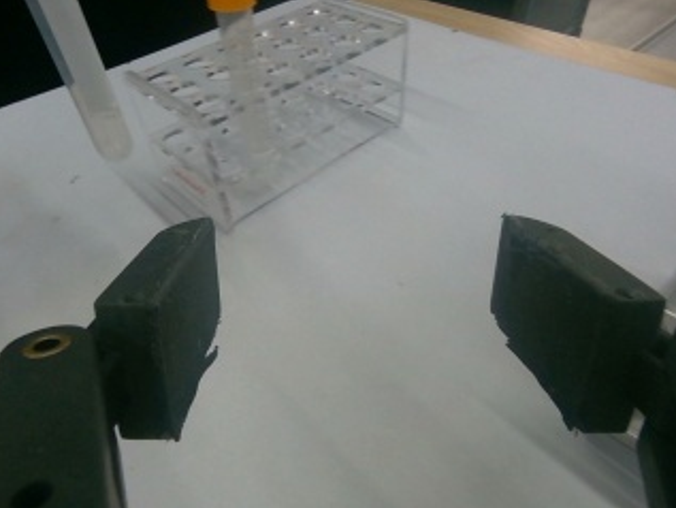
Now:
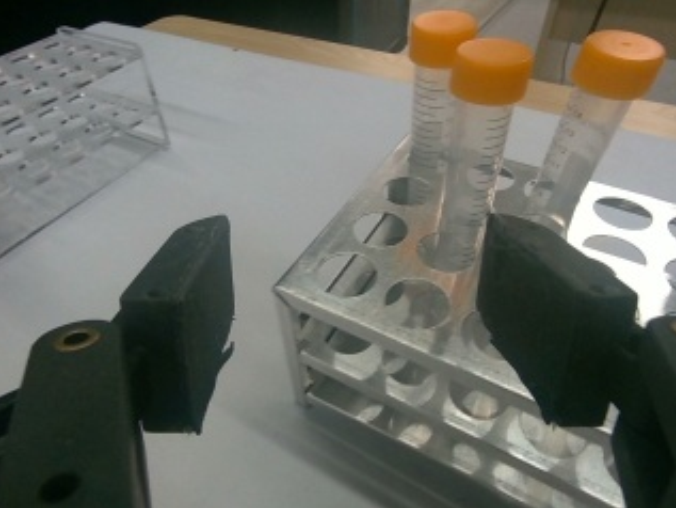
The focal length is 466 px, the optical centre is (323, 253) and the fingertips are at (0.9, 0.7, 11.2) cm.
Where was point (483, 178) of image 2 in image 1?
out of view
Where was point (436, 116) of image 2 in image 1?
out of view
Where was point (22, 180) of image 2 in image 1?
[282, 142]
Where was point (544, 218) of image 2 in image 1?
out of view
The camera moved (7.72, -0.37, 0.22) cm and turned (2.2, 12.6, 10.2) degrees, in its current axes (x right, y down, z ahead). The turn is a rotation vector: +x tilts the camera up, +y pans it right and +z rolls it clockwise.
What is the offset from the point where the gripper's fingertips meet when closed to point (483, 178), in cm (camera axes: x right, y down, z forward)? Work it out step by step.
Match in image 1: out of view, so can't triangulate
Depth by eye: about 14.6 cm
Right of the camera = (x - centre x) * depth / focal length = (483 - 323) * 14.6 / 466 = 5.0 cm
Down from the camera = (y - centre y) * depth / focal length = (178 - 253) * 14.6 / 466 = -2.3 cm
From the fingertips = (right, down, depth) - fingertips = (5.0, -2.3, 14.6) - (0.9, 0.7, 11.2) = (4.1, -3.0, 3.4) cm
Between the fingers? no
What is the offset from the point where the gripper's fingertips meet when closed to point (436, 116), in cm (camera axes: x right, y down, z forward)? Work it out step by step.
Match in image 1: out of view, so can't triangulate
Depth by eye: about 16.4 cm
Right of the camera = (x - centre x) * depth / focal length = (436 - 323) * 16.4 / 466 = 4.0 cm
Down from the camera = (y - centre y) * depth / focal length = (116 - 253) * 16.4 / 466 = -4.8 cm
From the fingertips = (right, down, depth) - fingertips = (4.0, -4.8, 16.4) - (0.9, 0.7, 11.2) = (3.1, -5.5, 5.2) cm
Between the fingers? no
